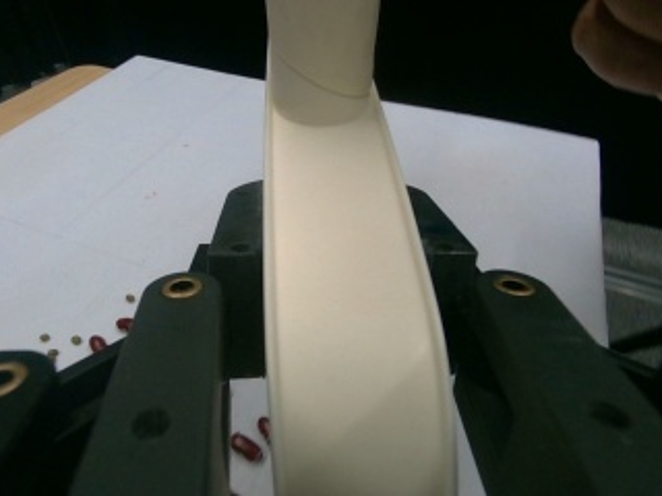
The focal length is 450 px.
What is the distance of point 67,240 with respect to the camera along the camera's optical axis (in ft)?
0.963

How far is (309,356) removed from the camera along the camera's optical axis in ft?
0.213

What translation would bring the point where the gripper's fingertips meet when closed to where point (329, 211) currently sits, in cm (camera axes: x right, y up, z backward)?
(0.3, 0.2, 2.8)

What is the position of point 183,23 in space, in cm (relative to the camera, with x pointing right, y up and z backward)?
(-31.5, 47.7, -93.0)

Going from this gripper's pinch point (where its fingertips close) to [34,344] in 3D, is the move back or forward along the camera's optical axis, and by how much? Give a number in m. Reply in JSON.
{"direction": "forward", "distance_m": 0.126}

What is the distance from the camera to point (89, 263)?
11.02 inches

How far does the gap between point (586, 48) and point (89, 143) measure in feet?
1.261

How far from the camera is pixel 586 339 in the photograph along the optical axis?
6.8 centimetres

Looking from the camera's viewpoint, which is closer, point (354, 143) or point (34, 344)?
point (354, 143)

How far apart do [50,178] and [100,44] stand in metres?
0.959

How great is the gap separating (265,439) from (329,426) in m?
0.159

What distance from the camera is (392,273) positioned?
0.073m

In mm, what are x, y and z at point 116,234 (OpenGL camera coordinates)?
(-148, 9, -300)

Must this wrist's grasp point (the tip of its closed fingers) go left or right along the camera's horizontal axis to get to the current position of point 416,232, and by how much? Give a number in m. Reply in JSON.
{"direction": "right", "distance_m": 0.018}

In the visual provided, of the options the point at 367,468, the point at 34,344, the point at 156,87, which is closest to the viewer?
the point at 367,468

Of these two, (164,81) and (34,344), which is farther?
(164,81)

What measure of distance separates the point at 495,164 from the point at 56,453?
0.380 m

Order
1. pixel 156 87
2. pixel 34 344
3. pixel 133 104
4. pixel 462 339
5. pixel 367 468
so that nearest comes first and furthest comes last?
1. pixel 367 468
2. pixel 462 339
3. pixel 34 344
4. pixel 133 104
5. pixel 156 87

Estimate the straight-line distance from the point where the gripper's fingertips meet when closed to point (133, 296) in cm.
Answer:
19.3

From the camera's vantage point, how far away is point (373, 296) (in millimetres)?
71

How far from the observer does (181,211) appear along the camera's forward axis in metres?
0.322

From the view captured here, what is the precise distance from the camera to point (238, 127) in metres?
0.417

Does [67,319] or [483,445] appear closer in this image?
[483,445]

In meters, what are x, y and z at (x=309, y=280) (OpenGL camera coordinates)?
(-0.004, -0.005, -0.071)

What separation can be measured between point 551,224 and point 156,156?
314 millimetres

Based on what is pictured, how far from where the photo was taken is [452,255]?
0.085m
